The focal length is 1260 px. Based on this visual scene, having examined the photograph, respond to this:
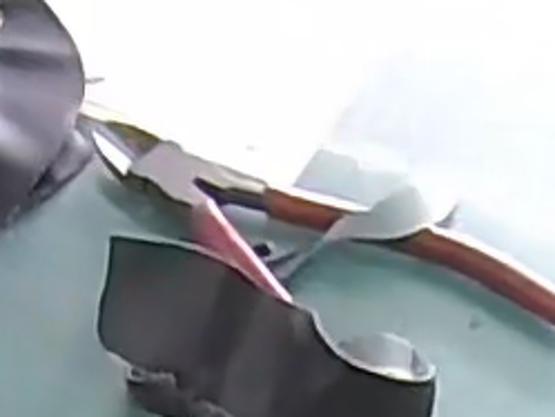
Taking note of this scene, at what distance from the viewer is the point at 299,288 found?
37.4 centimetres

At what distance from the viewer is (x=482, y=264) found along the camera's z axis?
14.88 inches

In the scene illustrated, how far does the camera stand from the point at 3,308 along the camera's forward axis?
0.36 m

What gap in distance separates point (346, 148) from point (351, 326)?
8.1cm

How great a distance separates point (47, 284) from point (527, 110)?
7.15 inches

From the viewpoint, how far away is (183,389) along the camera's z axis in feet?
1.12

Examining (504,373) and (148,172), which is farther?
(148,172)

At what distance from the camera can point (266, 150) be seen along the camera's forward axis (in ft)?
1.38

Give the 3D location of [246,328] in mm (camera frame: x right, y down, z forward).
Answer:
(-8, 33, 343)

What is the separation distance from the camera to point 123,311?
34.5cm

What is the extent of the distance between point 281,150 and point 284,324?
3.71 inches

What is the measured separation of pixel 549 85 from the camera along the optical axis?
18.02 inches

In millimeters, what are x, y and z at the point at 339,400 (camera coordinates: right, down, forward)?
(16, 50, 330)

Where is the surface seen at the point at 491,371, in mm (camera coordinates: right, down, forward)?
(62, 47, 362)

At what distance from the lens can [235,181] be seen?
0.40 metres

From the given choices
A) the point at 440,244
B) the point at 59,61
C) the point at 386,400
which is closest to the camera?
the point at 386,400

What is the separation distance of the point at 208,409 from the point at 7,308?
0.07 meters

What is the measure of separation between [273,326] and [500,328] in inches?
2.96

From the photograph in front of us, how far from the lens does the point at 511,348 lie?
37.0 cm

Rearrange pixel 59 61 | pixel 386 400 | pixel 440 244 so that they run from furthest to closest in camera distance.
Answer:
pixel 59 61, pixel 440 244, pixel 386 400

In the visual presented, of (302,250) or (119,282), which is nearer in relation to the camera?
(119,282)

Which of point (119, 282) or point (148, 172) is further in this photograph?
point (148, 172)

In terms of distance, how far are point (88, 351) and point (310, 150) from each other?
11.1 centimetres
